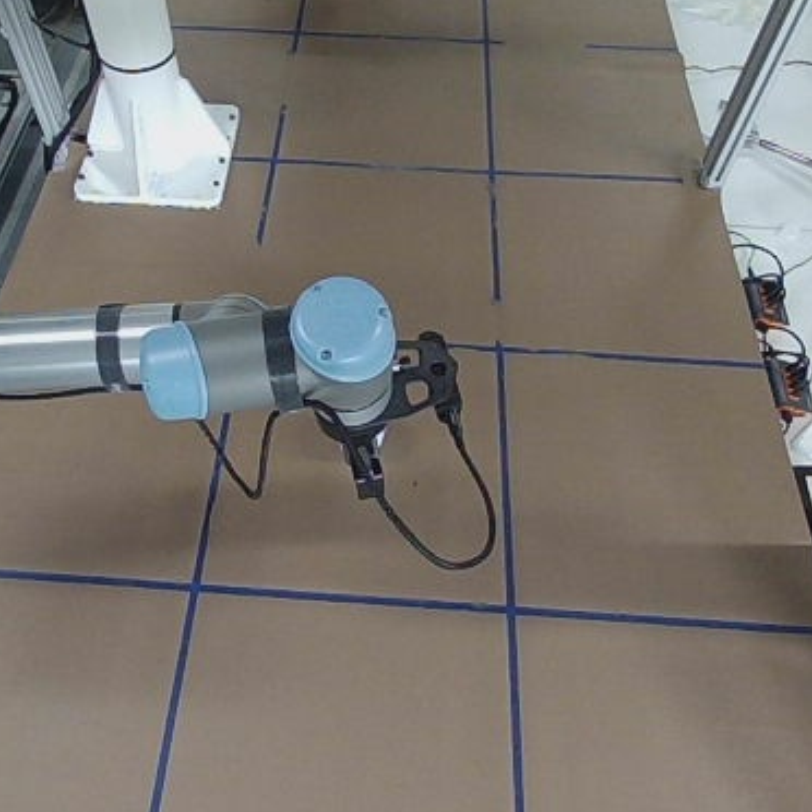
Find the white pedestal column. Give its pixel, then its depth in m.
(149, 138), 1.371 m
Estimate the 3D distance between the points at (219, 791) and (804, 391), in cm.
105.2
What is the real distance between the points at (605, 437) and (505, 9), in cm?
109.3
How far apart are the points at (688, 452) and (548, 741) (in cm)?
45.2
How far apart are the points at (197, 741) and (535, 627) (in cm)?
42.6
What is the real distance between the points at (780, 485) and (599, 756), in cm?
46.3
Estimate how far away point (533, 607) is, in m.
1.009
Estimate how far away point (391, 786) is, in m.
0.893
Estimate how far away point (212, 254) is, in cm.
134.9
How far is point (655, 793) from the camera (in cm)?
89.0
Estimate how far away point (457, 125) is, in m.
1.549
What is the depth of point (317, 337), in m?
0.581
